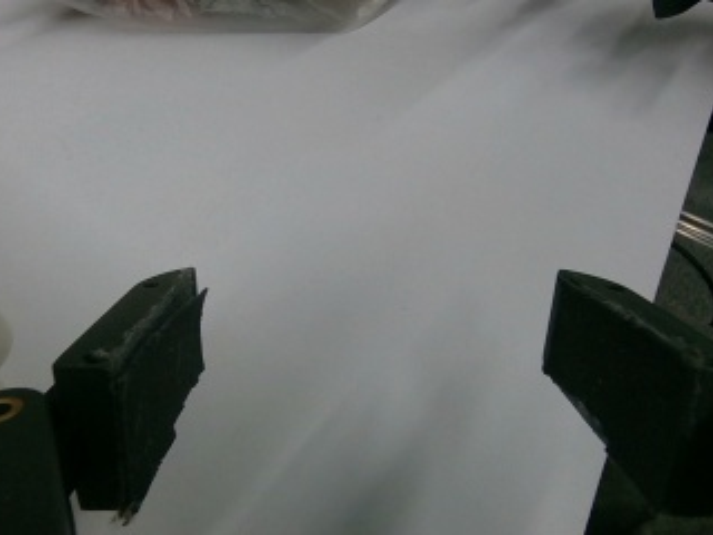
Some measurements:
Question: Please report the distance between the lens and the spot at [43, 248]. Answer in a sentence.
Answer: In this image, the depth of the spot at [43, 248] is roughly 7.0 in.

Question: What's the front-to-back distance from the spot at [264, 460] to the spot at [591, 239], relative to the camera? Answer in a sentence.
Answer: The spot at [591, 239] is more remote from the camera than the spot at [264, 460] by 2.8 in.

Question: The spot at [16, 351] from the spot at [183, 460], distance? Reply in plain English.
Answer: Straight-line distance, the spot at [16, 351] to the spot at [183, 460]: 2.7 in.

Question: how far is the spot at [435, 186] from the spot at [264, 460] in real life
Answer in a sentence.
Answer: In the real scene, the spot at [264, 460] and the spot at [435, 186] are separated by 5.5 in, point to point.

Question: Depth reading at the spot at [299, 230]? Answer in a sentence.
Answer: The distance between the lens and the spot at [299, 230] is 7.7 in.

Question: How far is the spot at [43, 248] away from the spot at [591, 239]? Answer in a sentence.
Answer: The vector from the spot at [43, 248] to the spot at [591, 239] has a length of 8.7 in.

